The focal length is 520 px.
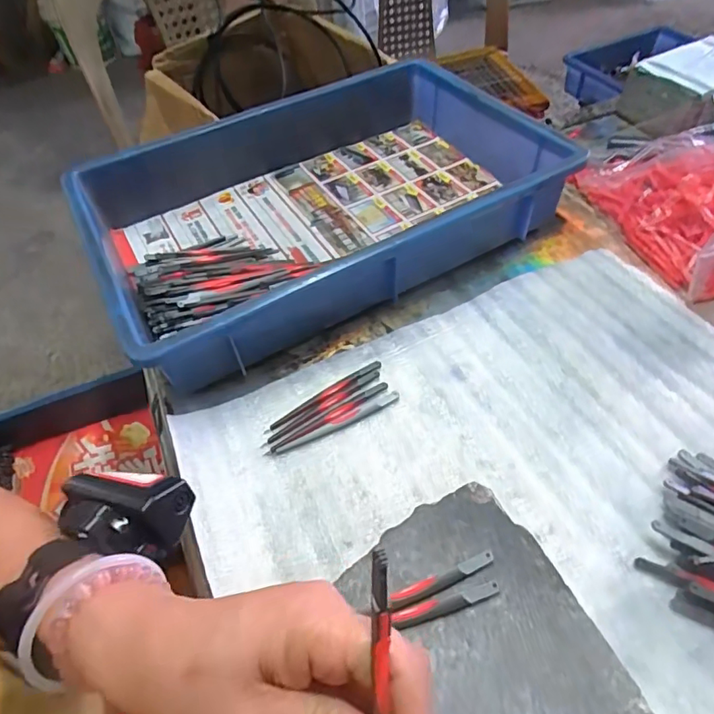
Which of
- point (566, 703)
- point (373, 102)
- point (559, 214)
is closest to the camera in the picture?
point (566, 703)

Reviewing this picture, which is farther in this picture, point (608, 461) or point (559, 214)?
point (559, 214)

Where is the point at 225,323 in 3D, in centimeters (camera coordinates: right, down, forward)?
(-9.5, -2.5, 37.5)

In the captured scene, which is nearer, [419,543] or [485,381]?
[419,543]

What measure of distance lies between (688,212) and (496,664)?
444 mm

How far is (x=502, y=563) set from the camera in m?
0.271

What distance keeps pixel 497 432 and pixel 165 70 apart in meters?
0.764

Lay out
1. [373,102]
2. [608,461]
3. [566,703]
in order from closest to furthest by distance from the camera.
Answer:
1. [566,703]
2. [608,461]
3. [373,102]

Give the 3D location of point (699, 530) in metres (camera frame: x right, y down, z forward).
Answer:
(0.206, 0.105, 0.312)

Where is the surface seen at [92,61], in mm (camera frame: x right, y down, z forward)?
(-392, -437, 767)

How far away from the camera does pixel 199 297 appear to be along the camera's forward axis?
436 millimetres

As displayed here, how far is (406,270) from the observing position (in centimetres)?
45.0

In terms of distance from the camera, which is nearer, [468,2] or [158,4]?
[158,4]

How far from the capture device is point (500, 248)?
20.19 inches

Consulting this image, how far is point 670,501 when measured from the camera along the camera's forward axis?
0.339m

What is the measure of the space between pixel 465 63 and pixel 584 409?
95.8 centimetres

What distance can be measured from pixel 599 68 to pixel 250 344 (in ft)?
3.704

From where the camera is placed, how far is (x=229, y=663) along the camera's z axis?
0.610ft

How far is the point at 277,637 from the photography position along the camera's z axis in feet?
0.620

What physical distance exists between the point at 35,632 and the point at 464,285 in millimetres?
399

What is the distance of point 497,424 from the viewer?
388 millimetres

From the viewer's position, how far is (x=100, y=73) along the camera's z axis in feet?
2.547

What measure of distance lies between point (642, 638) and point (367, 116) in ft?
1.946
